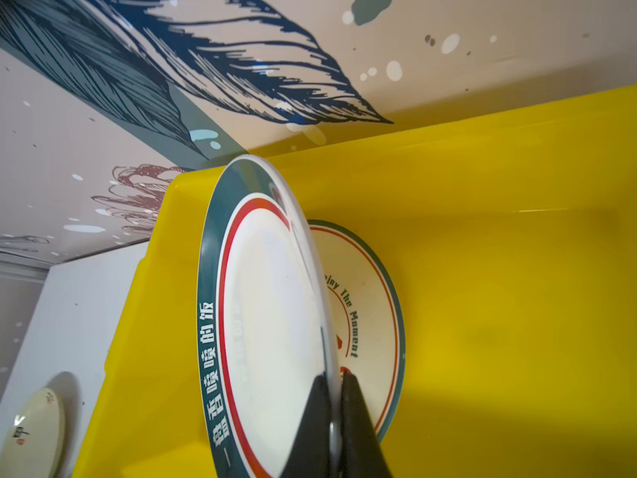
Input: Find the distance between the white green-rimmed round plate seen at (268, 311) and the camera.
1. 57.9 centimetres 2. 33.8 centimetres 3. 19.7 centimetres
Output: 3
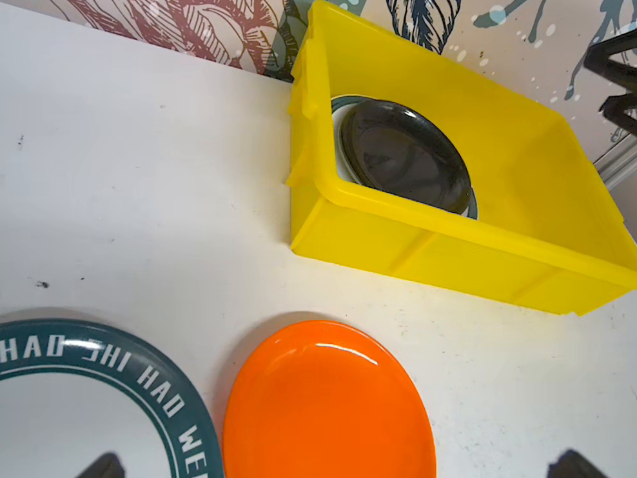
Input: Find the distance between the orange plate seen at (331, 437) and the camera.
1. 20.7 centimetres 2. 29.9 centimetres 3. 43.2 centimetres 4. 62.4 centimetres
Output: 2
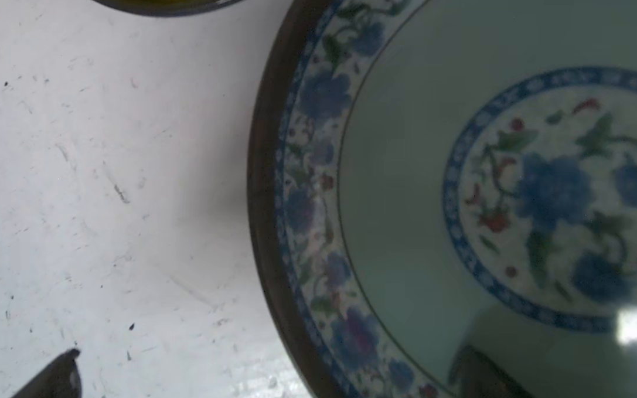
Input: Find the distance between the teal-patterned plate seen at (563, 197) and the camera.
1. 1.3 centimetres 2. 4.9 centimetres 3. 2.5 centimetres 4. 9.3 centimetres
Output: 4
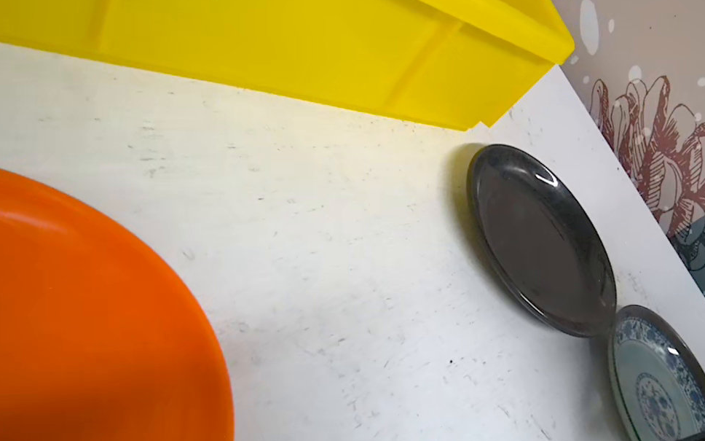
Input: Find the distance between the spot at (558, 40) and the camera.
1. 30.9 centimetres 2. 63.7 centimetres 3. 44.4 centimetres
Output: 1
